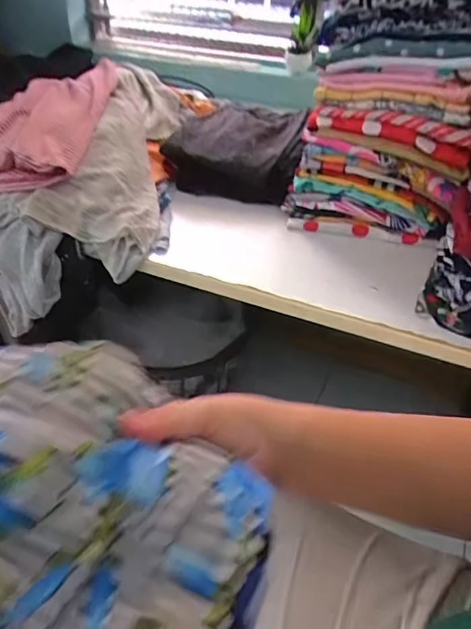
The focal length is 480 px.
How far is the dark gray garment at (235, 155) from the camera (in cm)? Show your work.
Edge pixels: (161, 152), (301, 152)
True size ≈ 21.5 cm
Size in the image = 301 - 161 = 140 px
Depth = focal length * true size / size in the image = 480 * 21.5 / 140 = 73.7 cm
